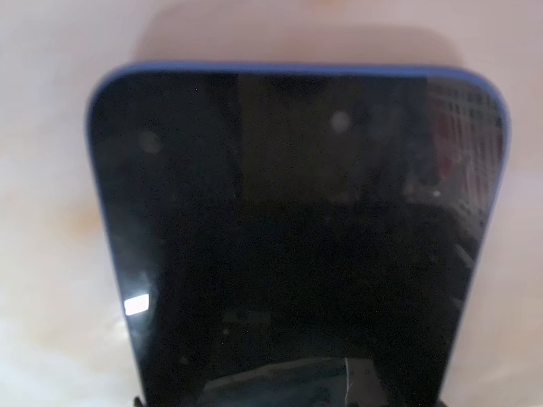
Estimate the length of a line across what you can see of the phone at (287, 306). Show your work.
Physical span ≈ 7.1 cm
Endpoints: (123, 306), (463, 306)
Span in the image = 463 - 123 = 340 px
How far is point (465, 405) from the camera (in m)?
0.09
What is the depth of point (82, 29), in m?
0.06
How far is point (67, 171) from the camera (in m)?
0.07
